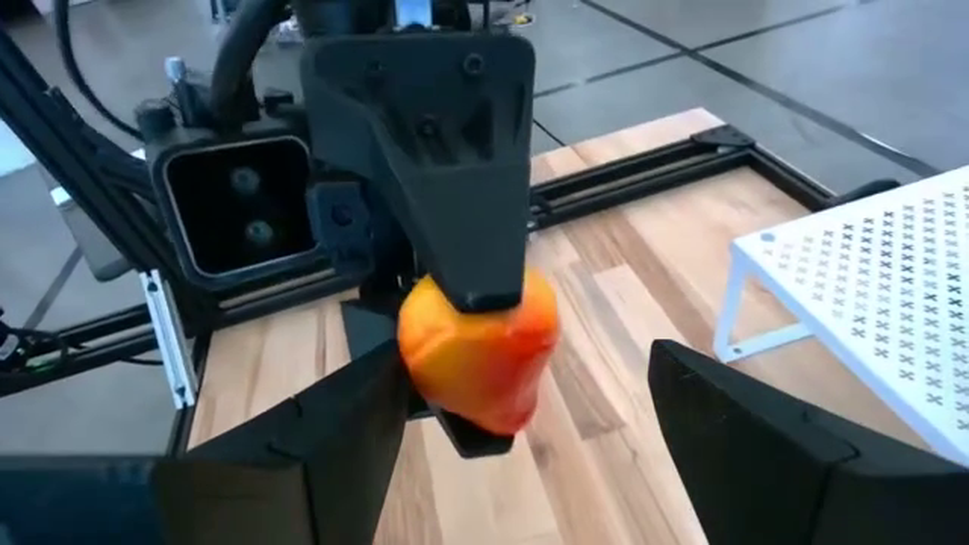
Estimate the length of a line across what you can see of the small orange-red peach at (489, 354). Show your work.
True size ≈ 2.8 cm
Edges: (403, 361), (553, 350)
Size in pixels = sqrt((553 - 403)^2 + (361 - 350)^2) = 150 px
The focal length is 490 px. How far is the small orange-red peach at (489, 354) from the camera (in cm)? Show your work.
Depth = focal length * true size / size in pixels = 490 * 2.8 / 150 = 9.1 cm
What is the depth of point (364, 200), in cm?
15.5
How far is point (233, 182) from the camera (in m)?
0.15
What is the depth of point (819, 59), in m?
2.61
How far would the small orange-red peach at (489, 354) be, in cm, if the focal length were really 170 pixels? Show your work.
Depth = focal length * true size / size in pixels = 170 * 2.8 / 150 = 3.2 cm
